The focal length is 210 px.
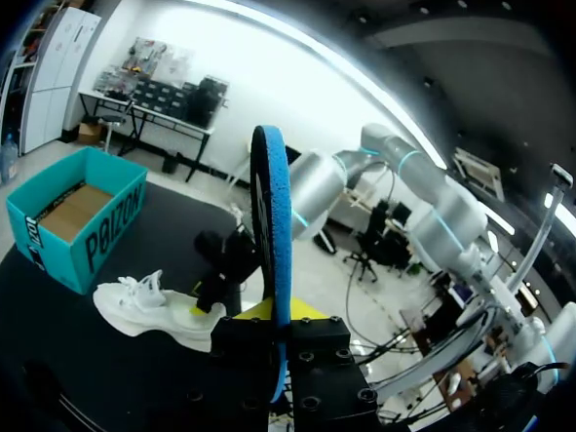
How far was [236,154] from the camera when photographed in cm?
292.9

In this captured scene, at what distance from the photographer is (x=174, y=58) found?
176.6 centimetres

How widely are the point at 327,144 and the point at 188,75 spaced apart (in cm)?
237.5

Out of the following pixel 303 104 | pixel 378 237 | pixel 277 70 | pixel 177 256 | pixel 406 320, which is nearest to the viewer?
pixel 177 256

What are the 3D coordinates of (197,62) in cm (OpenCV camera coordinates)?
(-123.2, -212.8, 205.5)

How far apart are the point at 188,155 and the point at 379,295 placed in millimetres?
3558

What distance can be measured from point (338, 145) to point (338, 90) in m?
0.92

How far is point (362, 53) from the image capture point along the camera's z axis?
214.4cm

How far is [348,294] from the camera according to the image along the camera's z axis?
2.32 meters

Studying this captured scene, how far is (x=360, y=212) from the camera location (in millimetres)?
3980

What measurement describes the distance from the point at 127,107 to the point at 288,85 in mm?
2211

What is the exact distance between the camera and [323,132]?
297.8cm

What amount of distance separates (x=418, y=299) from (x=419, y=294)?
0.36 metres

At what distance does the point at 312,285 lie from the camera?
6.953ft

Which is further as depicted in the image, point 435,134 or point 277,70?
point 435,134

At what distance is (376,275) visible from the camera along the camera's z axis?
296.2 centimetres

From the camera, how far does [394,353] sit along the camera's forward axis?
5.714ft

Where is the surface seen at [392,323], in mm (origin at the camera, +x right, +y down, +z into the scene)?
(1407, 1424, 2230)

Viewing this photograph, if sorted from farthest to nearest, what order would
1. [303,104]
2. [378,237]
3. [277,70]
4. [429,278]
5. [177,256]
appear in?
[429,278]
[378,237]
[303,104]
[277,70]
[177,256]

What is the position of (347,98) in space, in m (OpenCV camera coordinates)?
(0.936, -1.844, 2.746)

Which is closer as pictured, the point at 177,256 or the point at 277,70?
the point at 177,256

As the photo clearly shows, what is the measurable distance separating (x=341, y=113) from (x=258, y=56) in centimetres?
153.1
